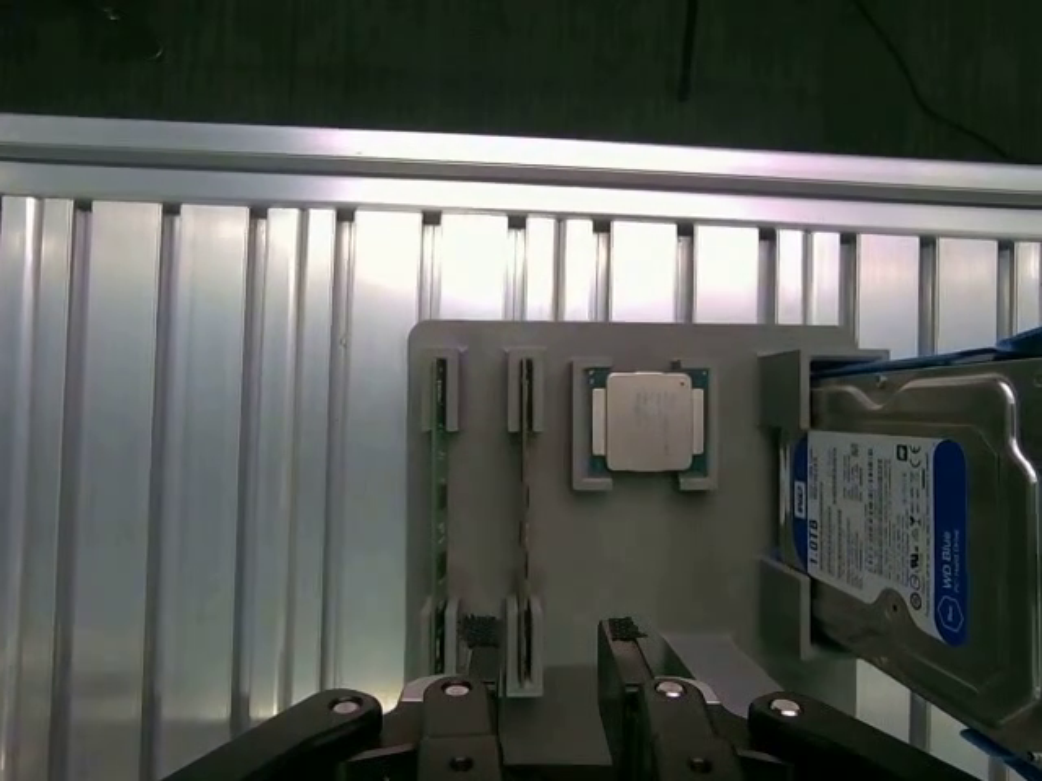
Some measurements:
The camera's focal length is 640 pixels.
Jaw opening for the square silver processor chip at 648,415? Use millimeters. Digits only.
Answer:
39
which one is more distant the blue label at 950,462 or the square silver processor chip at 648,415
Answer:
square silver processor chip
